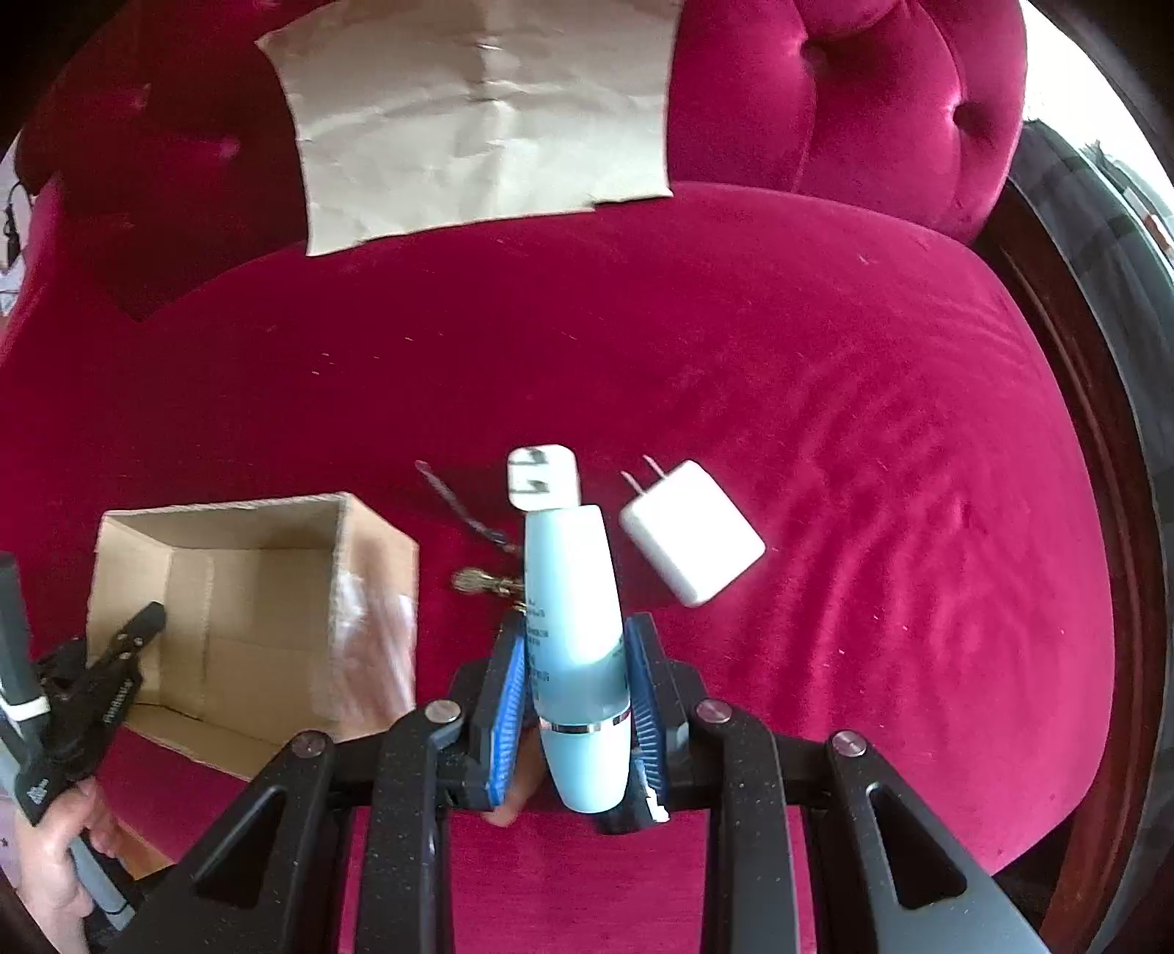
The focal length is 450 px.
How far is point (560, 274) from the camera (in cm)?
26.0
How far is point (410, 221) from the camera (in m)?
0.287
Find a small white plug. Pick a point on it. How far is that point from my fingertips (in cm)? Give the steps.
Where the fingertips would meet: pixel (584, 633), depth ≈ 12.9 cm
Small white plug: pixel (690, 531), depth ≈ 18.3 cm
Forward = object depth - fingertip depth = 18.3 - 12.9 = 5.4 cm
Right of the fingertips ≈ 4.4 cm
Down from the fingertips ≈ -2.7 cm
Straight-line distance = sqrt(forward^2 + right^2 + down^2) = sqrt(5.4^2 + 4.4^2 + (-2.7)^2) = 7.5 cm
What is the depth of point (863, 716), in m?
0.178
